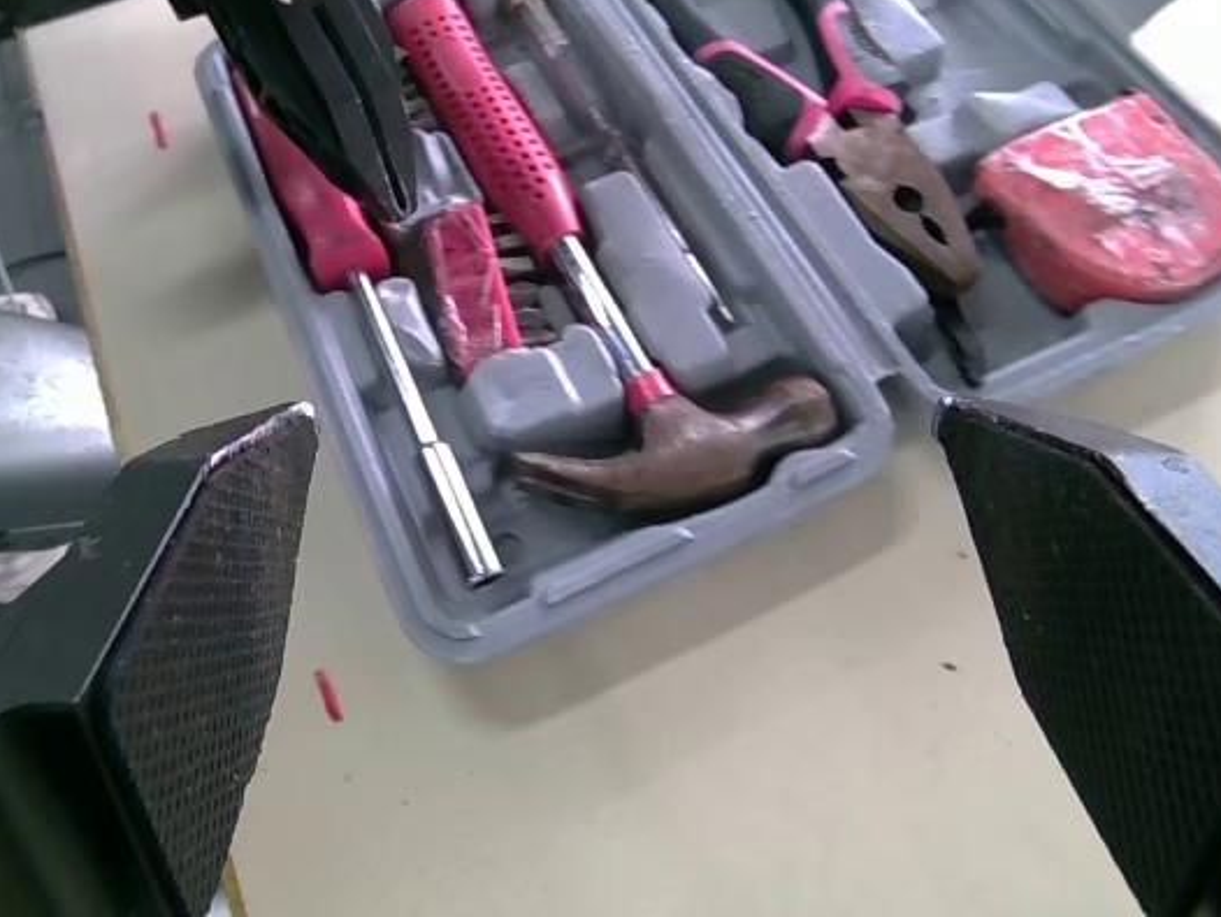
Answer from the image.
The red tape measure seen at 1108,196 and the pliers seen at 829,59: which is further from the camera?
I'd go with the pliers.
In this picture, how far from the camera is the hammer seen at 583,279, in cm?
23.3 centimetres, roughly.
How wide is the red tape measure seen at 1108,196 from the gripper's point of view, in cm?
I'd estimate 5.8 centimetres.
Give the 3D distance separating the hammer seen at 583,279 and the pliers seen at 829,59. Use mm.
Somewhere around 104 millimetres.
